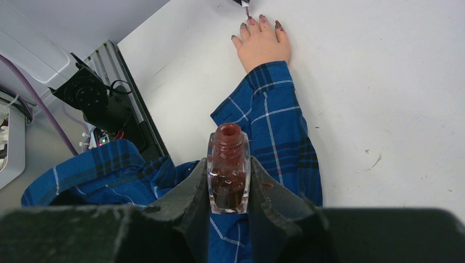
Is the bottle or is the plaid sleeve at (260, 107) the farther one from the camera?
The plaid sleeve.

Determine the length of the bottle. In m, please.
About 0.046 metres.

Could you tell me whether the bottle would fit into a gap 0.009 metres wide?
No.

